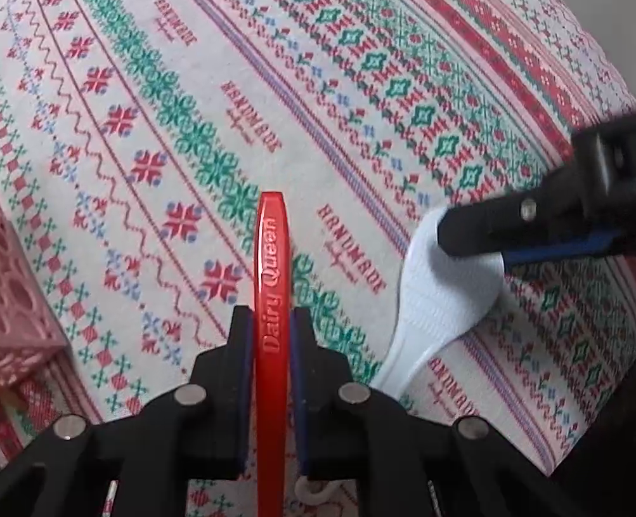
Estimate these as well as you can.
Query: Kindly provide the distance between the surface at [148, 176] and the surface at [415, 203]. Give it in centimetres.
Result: 11.6 centimetres
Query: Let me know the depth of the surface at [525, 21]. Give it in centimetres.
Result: 21.0 centimetres
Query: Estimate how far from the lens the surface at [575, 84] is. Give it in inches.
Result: 8.1 inches
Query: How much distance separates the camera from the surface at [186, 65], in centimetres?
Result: 16.5 centimetres
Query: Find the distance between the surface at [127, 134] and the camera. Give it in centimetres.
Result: 15.4 centimetres
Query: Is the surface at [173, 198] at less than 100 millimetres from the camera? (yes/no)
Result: no
